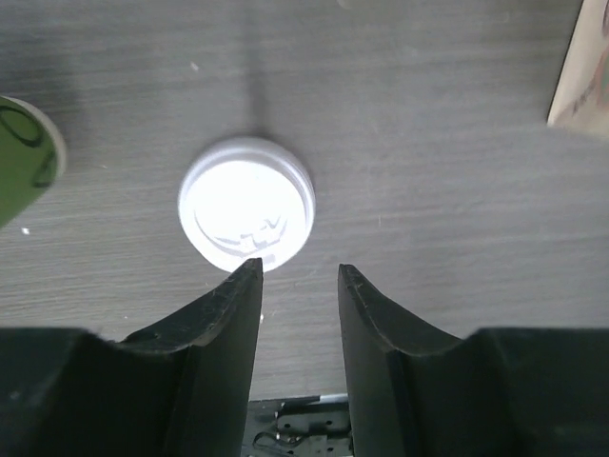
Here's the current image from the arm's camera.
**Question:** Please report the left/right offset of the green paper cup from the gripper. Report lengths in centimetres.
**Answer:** 15.6 centimetres left.

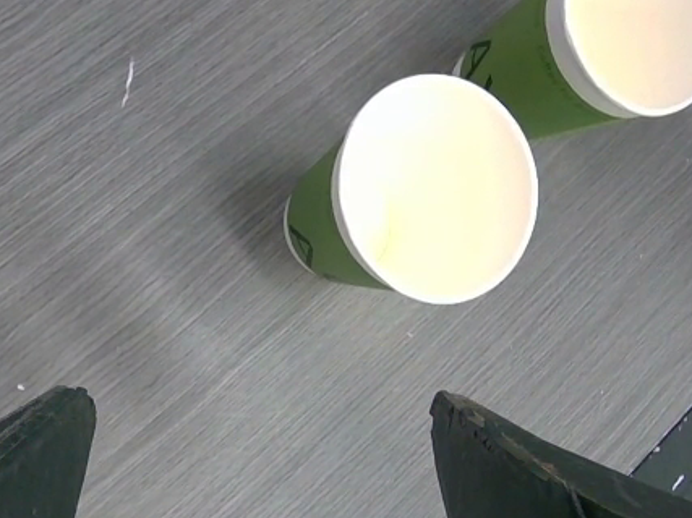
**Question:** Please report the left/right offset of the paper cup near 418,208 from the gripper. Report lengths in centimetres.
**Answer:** 7.6 centimetres right.

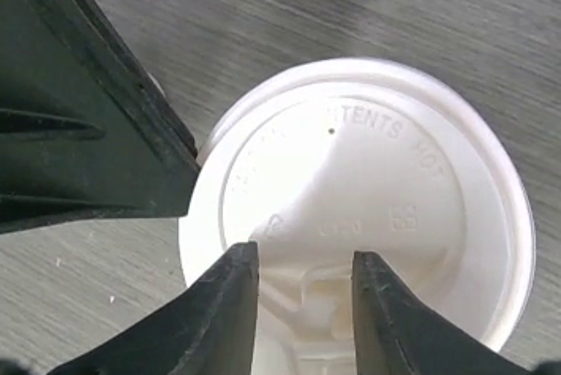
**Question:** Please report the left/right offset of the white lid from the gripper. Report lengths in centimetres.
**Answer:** 1.0 centimetres right.

